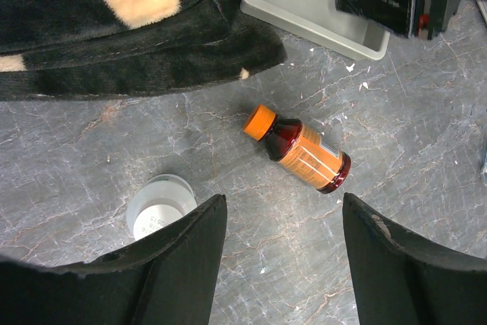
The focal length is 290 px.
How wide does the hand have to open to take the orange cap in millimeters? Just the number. 19
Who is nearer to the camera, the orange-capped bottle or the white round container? white round container
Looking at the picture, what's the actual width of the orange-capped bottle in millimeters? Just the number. 39
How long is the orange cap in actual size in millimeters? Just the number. 27
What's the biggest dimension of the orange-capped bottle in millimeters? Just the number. 99
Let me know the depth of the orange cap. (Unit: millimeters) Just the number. 245
